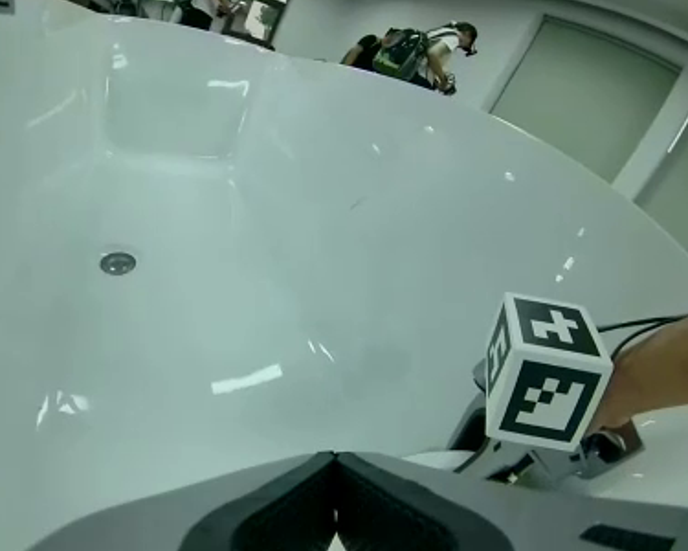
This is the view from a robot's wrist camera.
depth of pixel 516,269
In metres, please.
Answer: 0.31 m.
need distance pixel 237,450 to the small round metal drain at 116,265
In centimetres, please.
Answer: 40 cm.
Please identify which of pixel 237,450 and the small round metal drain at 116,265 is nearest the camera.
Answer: Pixel 237,450.
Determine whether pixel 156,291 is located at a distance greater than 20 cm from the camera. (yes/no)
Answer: Yes.
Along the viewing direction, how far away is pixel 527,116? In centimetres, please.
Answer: 252 cm.
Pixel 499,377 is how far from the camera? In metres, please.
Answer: 0.15 m.
